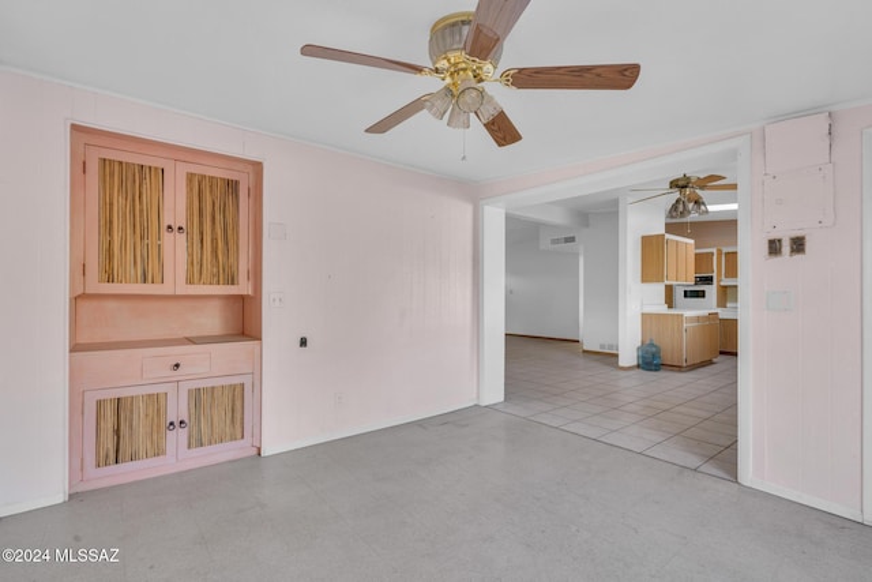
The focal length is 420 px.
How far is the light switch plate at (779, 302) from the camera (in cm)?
279.7
